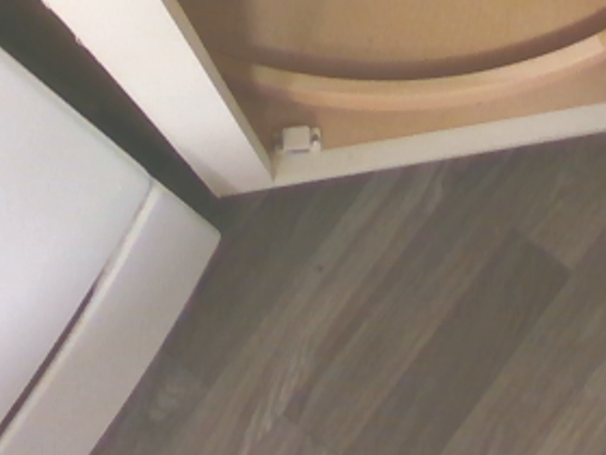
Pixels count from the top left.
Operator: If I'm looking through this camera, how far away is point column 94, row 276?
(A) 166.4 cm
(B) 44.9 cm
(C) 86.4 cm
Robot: (C) 86.4 cm
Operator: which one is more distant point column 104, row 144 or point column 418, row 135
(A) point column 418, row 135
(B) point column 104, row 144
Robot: (A) point column 418, row 135
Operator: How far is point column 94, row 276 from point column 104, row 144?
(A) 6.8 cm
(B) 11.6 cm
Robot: (B) 11.6 cm
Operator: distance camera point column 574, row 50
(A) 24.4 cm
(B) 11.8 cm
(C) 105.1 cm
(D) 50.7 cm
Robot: (C) 105.1 cm
